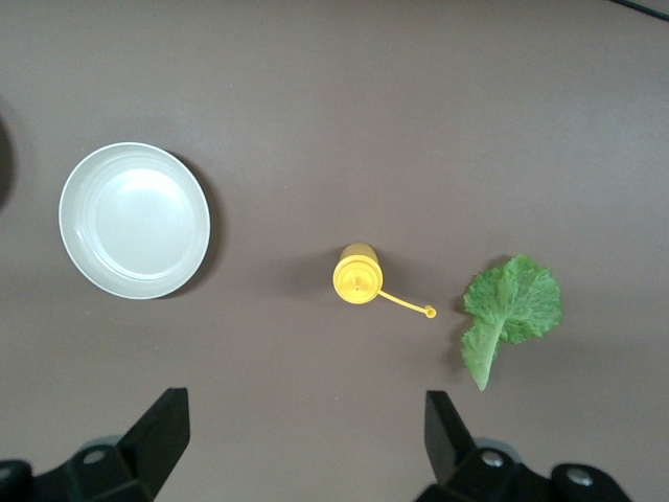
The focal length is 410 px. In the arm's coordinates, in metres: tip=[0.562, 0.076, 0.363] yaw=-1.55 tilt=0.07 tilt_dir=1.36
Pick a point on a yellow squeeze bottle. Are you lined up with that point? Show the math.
Yellow squeeze bottle: pixel (359, 276)
Going straight down, the gripper lands at: (339, 293)
Gap right in the image ≈ 0.018 m
Gap up in the image ≈ 0.017 m
Image right, in the arm's axes = (cos(yaw), sin(yaw)) = (cos(-1.55), sin(-1.55)) = (0.021, -1.000)
Image up, in the arm's axes = (-sin(yaw), cos(yaw)) = (1.000, 0.021)
Move = gap right * image right + gap up * image up = 0.018 * (0.021, -1.000) + 0.017 * (1.000, 0.021) = (0.017, -0.018) m
Goal = tip + move = (0.562, 0.076) + (0.017, -0.018) = (0.579, 0.058) m
Length of the move = sqrt(0.017^2 + (-0.018)^2) = 0.025 m
Lined up (within 0.02 m)? 0.025 >= 0.02, so no
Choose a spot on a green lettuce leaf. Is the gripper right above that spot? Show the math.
Green lettuce leaf: pixel (512, 300)
Going straight down, the gripper lands at: (339, 293)
Gap right in the image ≈ 0.206 m
Gap up in the image ≈ -0.036 m
Image right, in the arm's axes = (cos(yaw), sin(yaw)) = (cos(-1.55), sin(-1.55)) = (0.021, -1.000)
Image up, in the arm's axes = (-sin(yaw), cos(yaw)) = (1.000, 0.021)
Move = gap right * image right + gap up * image up = 0.206 * (0.021, -1.000) + (-0.036) * (1.000, 0.021) = (-0.032, -0.207) m
Goal = tip + move = (0.562, 0.076) + (-0.032, -0.207) = (0.530, -0.131) m
Length of the move = sqrt((-0.032)^2 + (-0.207)^2) = 0.209 m
Lined up (within 0.02 m)? 0.209 >= 0.02, so no
